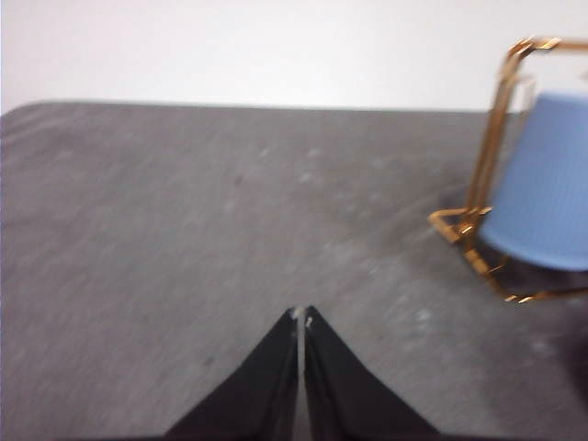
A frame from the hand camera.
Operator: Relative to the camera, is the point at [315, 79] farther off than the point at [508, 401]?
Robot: yes
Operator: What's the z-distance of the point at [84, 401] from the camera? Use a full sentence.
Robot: Looking through the camera, the point at [84, 401] is about 23.0 cm away.
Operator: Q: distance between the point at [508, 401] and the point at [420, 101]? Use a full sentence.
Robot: The straight-line distance between the point at [508, 401] and the point at [420, 101] is 56.3 cm.
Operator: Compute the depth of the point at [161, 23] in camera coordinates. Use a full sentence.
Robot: From where the picture was taken, the point at [161, 23] is about 60.9 cm away.
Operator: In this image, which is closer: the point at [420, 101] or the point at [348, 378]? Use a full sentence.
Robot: Measured from the camera, the closer of the point at [420, 101] and the point at [348, 378] is the point at [348, 378].
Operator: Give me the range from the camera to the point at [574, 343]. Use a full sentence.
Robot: The camera sees the point at [574, 343] at a depth of 28.4 cm.
